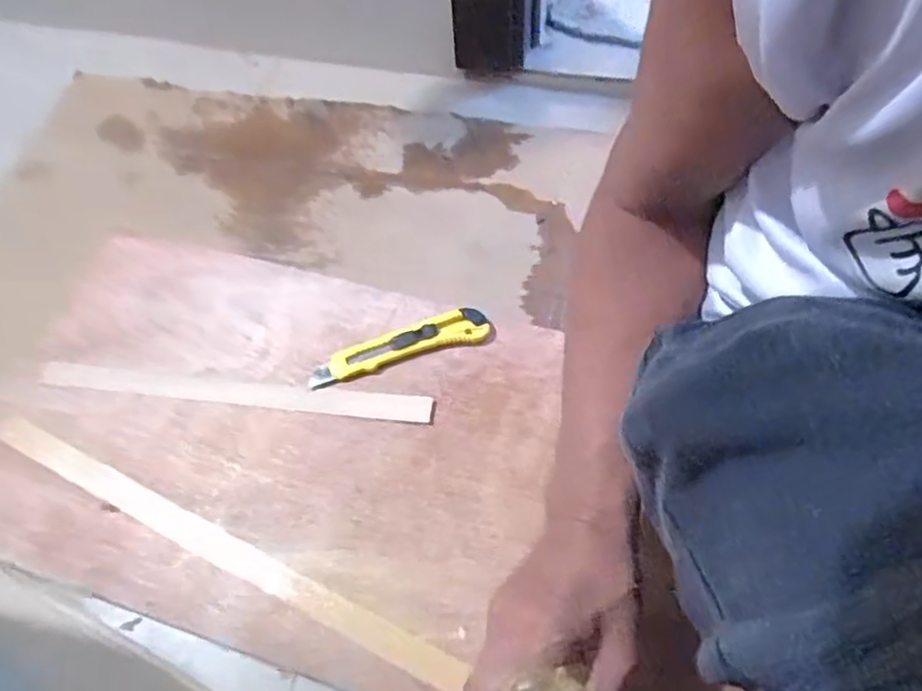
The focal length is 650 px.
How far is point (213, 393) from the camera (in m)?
0.564
